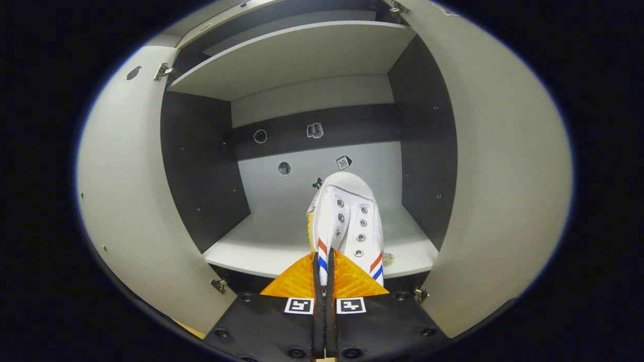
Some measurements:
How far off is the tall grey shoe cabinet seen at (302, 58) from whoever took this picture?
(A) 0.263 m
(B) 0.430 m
(A) 0.263 m
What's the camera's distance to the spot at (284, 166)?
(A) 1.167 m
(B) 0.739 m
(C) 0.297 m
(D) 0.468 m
(D) 0.468 m
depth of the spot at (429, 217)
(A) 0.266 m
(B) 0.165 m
(A) 0.266 m
